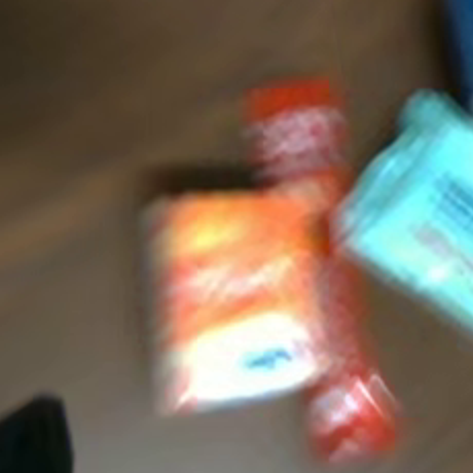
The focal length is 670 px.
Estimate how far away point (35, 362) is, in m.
0.241
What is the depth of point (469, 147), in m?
0.302
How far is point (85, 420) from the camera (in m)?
0.244
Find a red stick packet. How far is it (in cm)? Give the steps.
Position in the image: (295, 110)
Edges: (290, 83), (357, 458)
Apparent span = sqrt((357 - 290)^2 + (458 - 83)^2) = 381 px
Real span ≈ 16.1 cm
Depth = focal length * real span / apparent span = 670 * 16.1 / 381 = 28.3 cm
